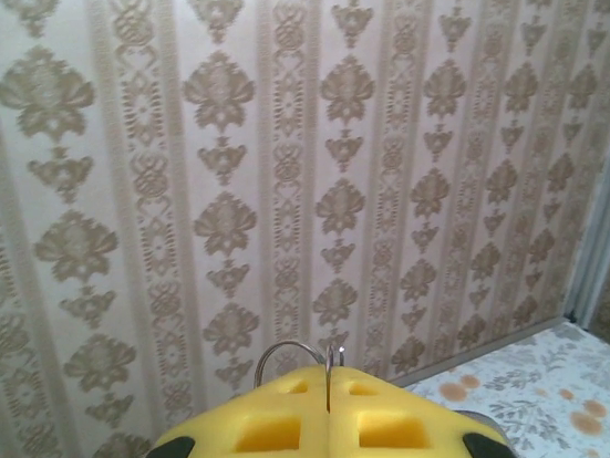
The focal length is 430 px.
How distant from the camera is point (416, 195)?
22.52 inches

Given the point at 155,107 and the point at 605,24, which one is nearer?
the point at 155,107

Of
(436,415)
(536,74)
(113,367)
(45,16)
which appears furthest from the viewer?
(536,74)

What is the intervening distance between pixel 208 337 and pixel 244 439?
459 millimetres

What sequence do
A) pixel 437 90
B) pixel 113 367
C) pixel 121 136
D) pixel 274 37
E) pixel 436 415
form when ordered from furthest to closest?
pixel 437 90 > pixel 113 367 > pixel 274 37 > pixel 121 136 > pixel 436 415

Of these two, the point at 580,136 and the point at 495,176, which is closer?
the point at 495,176

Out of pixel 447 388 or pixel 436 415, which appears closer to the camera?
pixel 436 415

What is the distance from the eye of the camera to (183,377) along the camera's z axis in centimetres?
51.2

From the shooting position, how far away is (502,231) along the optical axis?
68.4 centimetres

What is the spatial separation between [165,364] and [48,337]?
0.408ft

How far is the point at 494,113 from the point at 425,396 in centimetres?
42.0

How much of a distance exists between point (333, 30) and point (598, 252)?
0.69 meters

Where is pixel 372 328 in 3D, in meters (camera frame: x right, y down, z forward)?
(0.099, 0.145, 0.628)

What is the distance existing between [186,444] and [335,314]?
53.2cm

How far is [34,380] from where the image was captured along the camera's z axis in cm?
43.4

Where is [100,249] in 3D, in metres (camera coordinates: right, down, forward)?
(-0.195, 0.020, 0.417)

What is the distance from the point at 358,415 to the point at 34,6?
1.278 feet

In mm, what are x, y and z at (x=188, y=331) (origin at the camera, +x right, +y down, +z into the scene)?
(-131, 116, 492)

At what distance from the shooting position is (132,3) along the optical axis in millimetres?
355

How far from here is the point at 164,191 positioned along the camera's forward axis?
0.42m

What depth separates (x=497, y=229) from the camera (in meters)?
0.68

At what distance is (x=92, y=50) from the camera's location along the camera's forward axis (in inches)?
13.98

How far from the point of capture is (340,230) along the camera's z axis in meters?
0.54
